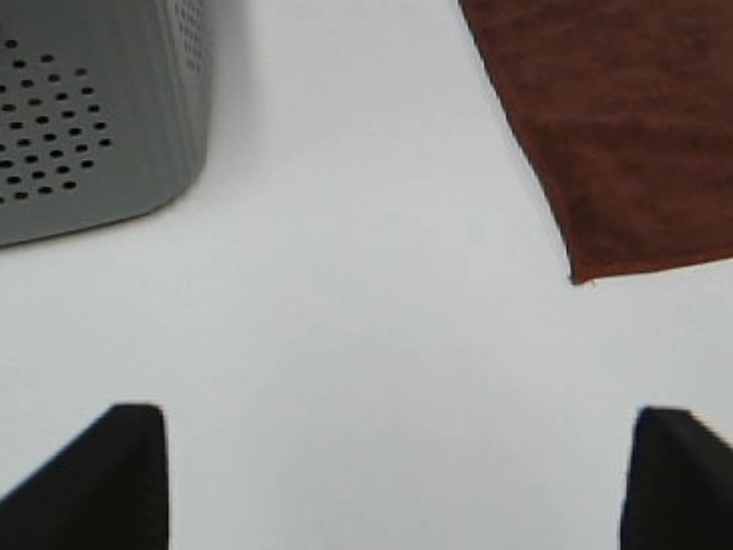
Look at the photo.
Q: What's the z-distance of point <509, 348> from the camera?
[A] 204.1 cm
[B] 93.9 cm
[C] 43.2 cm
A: [C] 43.2 cm
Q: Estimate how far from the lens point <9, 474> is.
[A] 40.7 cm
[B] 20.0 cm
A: [A] 40.7 cm
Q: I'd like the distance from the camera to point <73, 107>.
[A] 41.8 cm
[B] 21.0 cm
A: [A] 41.8 cm
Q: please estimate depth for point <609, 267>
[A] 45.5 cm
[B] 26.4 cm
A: [A] 45.5 cm
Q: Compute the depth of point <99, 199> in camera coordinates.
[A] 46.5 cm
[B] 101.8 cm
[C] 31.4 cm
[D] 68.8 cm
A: [A] 46.5 cm
